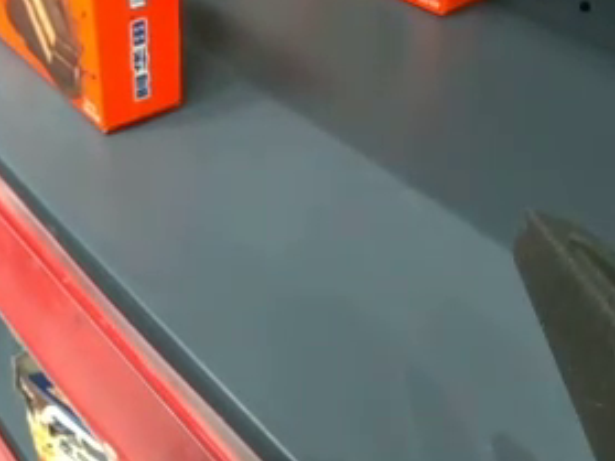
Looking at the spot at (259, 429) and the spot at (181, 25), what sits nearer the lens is the spot at (259, 429).
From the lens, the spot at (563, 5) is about forty-four centimetres away.
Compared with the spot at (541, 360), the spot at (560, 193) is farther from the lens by seven centimetres.
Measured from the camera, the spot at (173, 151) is thirty-two centimetres away.
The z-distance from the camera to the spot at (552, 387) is twenty-five centimetres.
